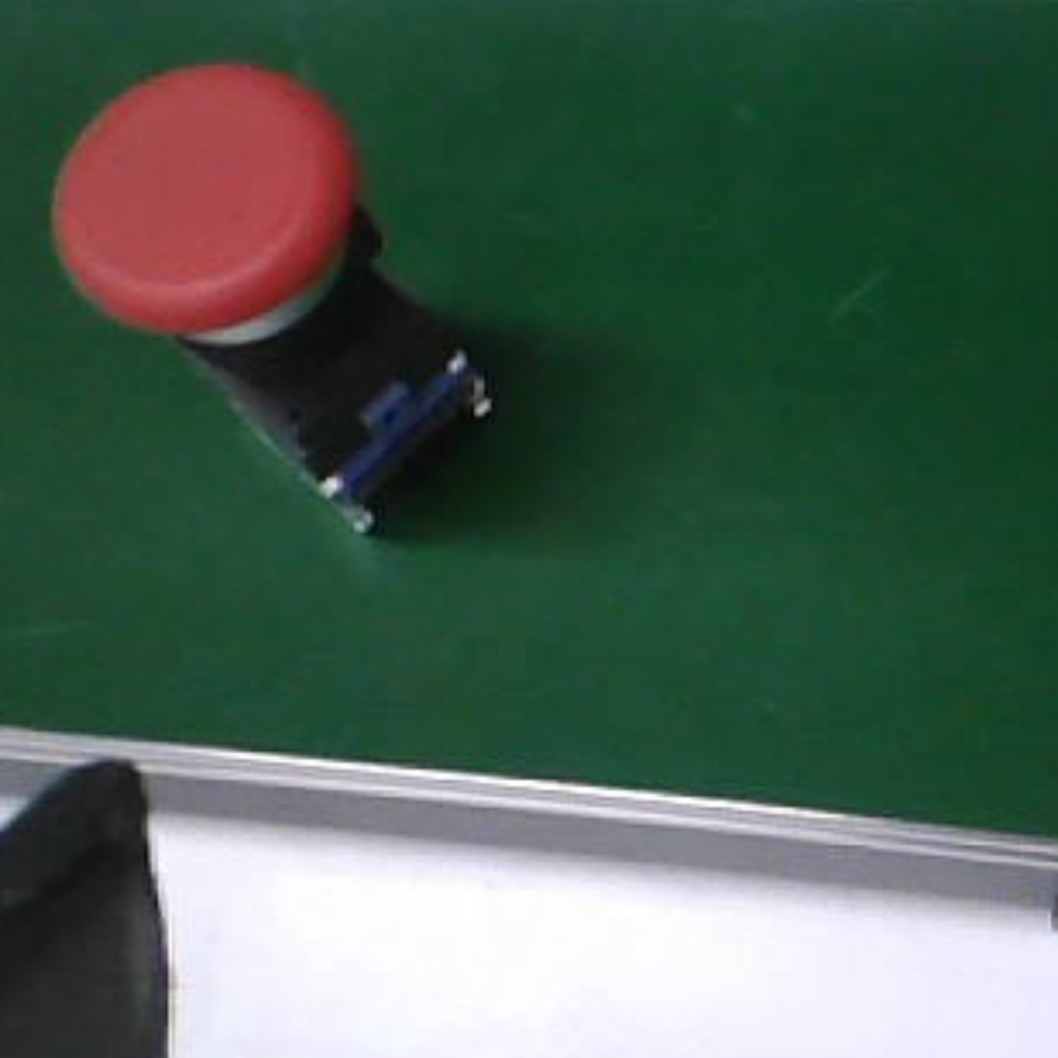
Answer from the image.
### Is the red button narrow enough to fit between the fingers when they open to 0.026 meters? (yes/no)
No

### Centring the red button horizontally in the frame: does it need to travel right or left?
right

